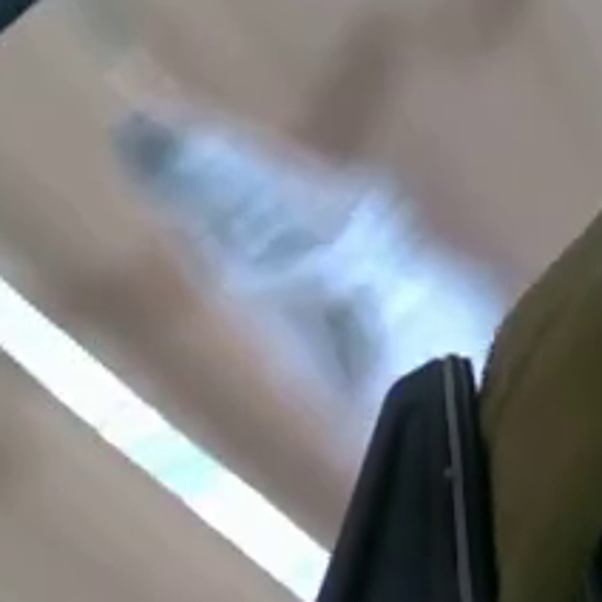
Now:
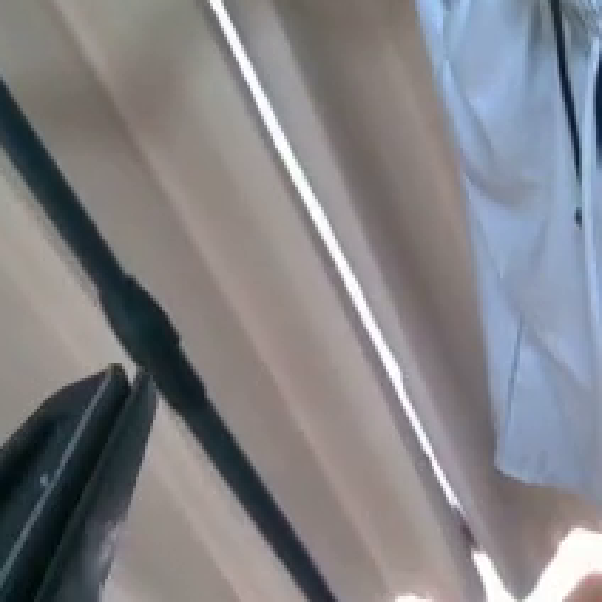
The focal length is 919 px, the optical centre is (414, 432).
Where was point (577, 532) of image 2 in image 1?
out of view
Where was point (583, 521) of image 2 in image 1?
out of view
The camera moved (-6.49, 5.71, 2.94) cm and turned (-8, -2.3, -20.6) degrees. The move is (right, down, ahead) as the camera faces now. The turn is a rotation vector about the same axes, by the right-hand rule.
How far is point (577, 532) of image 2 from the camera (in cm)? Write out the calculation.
Same point in image 1: out of view, so can't triangulate
Depth ≈ 117.7 cm
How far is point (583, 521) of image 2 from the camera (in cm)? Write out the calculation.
Same point in image 1: out of view, so can't triangulate
Depth ≈ 116.8 cm
